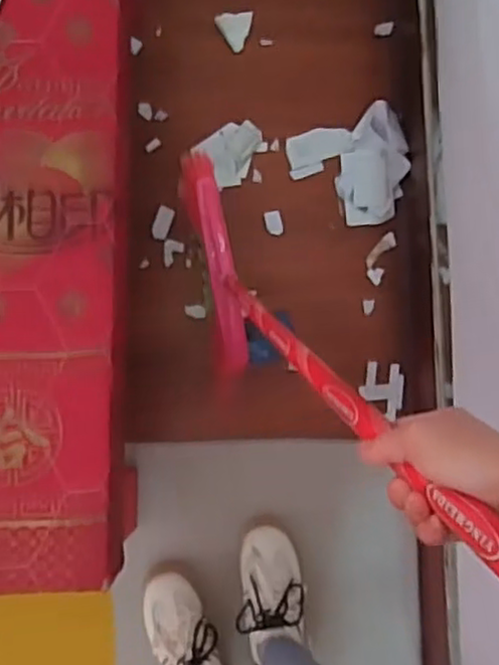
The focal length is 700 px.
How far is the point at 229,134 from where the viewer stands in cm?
118.1

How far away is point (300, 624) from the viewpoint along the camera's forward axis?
1.029m

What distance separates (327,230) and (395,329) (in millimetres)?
204

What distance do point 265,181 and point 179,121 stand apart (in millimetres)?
180

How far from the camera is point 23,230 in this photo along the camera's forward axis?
812mm

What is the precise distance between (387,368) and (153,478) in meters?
0.426

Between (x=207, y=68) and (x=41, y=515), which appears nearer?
(x=41, y=515)

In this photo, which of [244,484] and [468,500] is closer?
[468,500]

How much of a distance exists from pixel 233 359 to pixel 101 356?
29.5cm

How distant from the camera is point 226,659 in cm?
110.9

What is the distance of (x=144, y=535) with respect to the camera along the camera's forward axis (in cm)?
114.4

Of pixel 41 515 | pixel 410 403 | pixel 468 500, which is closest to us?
pixel 468 500

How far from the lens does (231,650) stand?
3.664ft

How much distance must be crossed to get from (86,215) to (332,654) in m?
0.802

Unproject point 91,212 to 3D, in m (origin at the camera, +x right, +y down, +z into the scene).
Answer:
(-0.184, -0.139, 0.812)

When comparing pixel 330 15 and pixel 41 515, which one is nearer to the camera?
pixel 41 515

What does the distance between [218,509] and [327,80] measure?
29.98 inches

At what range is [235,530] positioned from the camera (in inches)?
47.01

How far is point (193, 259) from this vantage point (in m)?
1.144

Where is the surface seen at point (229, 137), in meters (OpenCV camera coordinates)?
(-0.033, -0.332, 1.179)

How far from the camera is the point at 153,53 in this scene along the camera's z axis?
119.5 cm

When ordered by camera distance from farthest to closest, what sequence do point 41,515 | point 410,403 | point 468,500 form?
point 410,403 → point 41,515 → point 468,500

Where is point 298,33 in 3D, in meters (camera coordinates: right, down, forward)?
(0.087, -0.530, 1.221)
